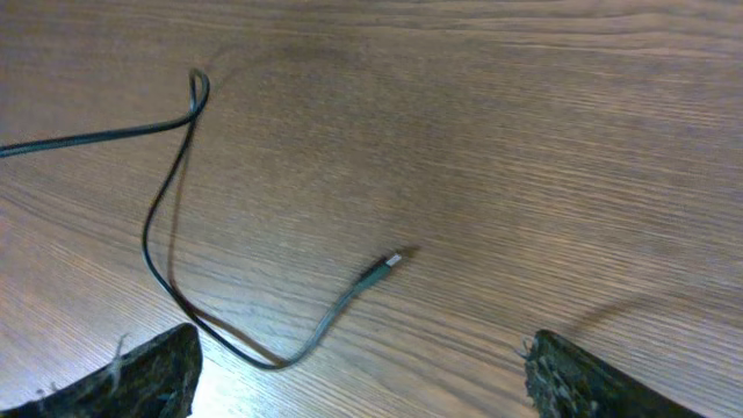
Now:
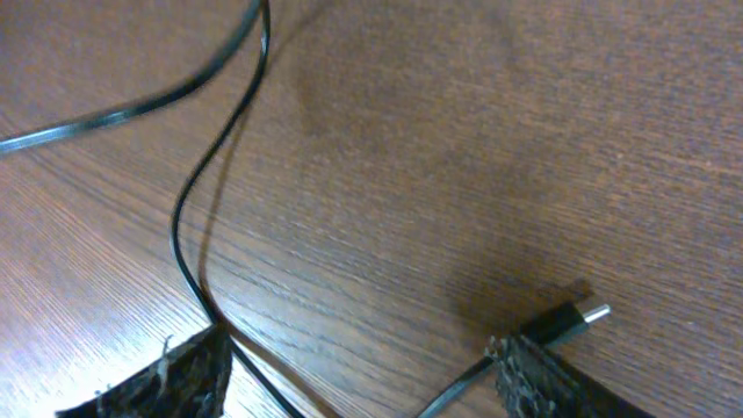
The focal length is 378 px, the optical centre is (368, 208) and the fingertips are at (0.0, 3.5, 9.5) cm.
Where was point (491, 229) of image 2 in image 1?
[342, 218]
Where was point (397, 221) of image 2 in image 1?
[289, 220]
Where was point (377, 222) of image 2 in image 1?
[277, 223]
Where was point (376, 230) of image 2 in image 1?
[277, 228]
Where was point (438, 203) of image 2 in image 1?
[311, 206]
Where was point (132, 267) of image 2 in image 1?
[119, 280]
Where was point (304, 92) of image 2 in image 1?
[223, 139]
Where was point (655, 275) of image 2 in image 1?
[427, 233]
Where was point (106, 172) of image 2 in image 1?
[88, 213]
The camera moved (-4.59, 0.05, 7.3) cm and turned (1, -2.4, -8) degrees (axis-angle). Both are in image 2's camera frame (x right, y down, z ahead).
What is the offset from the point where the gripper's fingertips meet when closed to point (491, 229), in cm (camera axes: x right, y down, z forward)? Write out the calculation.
Match in image 1: (342, 218)
Lens distortion: small
Corrected for the turn = (342, 218) rotated by (-1, 2.4, 8) degrees = (356, 222)
Disparity in x = 356 - 491 = -135 px
Pixels from centre = 356 - 368 = -12 px
Depth = (focal length · move right - pixels from centre · move ahead) / disparity = (378 · (-4.59) - (-12) · 7.3) / (-135) = (-1735.02 - (-87.6)) / (-135) = -1647.42 / (-135) = 12.2 cm
Right of the camera = (x - centre x) · depth / focal length = (491 - 368) · 12.2 / 378 = 4.0 cm
Down from the camera = (y - centre y) · depth / focal length = (229 - 208) · 12.2 / 378 = 0.7 cm
Offset = (right, down, depth) - fingertips = (4.0, 0.7, 12.2) - (0.0, 3.5, 9.5) = (4.0, -2.8, 2.7) cm
Between the fingers? no
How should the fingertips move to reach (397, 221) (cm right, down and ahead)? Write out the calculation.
Match in image 1: (289, 220)
Lens distortion: small
Corrected for the turn = (289, 220) rotated by (-1, 2.4, 8) degrees = (304, 217)
Disparity in x = 304 - 397 = -93 px
Pixels from centre = 304 - 368 = -64 px
Depth = (focal length · move right - pixels from centre · move ahead) / disparity = (378 · (-4.59) - (-64) · 7.3) / (-93) = (-1735.02 - (-467.2)) / (-93) = -1267.82 / (-93) = 13.6 cm
Right of the camera = (x - centre x) · depth / focal length = (397 - 368) · 13.6 / 378 = 1.0 cm
Down from the camera = (y - centre y) · depth / focal length = (221 - 208) · 13.6 / 378 = 0.5 cm
Offset = (right, down, depth) - fingertips = (1.0, 0.5, 13.6) - (0.0, 3.5, 9.5) = (1.0, -3.0, 4.1) cm
Between the fingers? no
